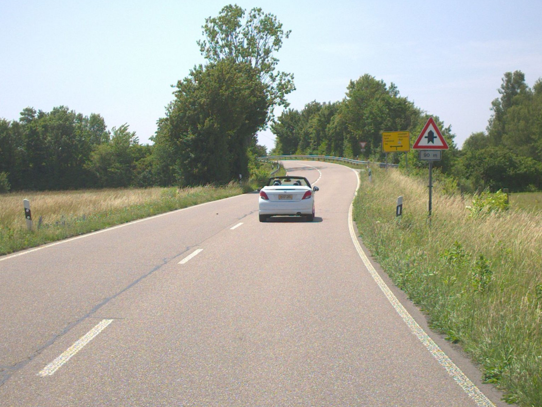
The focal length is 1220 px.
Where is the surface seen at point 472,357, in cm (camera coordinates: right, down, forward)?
(175, 133, 1062)

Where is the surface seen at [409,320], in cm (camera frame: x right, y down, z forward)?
(151, 127, 1331)

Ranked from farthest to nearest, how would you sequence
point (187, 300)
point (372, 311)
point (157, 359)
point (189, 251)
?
1. point (189, 251)
2. point (187, 300)
3. point (372, 311)
4. point (157, 359)

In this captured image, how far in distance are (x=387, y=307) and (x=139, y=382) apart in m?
5.86

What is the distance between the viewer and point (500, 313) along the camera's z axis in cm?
1141

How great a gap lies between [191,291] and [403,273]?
3.44 metres

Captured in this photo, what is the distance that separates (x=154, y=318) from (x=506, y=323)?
162 inches

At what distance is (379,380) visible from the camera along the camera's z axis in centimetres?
940

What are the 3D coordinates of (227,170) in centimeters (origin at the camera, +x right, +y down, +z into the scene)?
(-270, -206, 7572)

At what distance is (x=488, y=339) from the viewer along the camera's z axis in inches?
431

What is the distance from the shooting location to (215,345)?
439 inches

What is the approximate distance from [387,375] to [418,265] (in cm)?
795

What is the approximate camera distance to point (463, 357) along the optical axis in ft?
34.9

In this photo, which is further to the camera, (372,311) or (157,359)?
(372,311)

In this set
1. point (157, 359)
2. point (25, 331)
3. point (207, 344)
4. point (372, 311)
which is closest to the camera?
point (157, 359)

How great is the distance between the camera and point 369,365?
1007cm

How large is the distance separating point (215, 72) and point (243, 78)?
94.5 inches

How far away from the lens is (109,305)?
14.5 m

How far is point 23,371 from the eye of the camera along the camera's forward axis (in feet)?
31.1

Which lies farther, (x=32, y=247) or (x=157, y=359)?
(x=32, y=247)

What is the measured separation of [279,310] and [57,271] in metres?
6.21

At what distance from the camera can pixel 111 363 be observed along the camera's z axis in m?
10.1

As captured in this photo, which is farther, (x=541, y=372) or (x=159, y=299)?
(x=159, y=299)
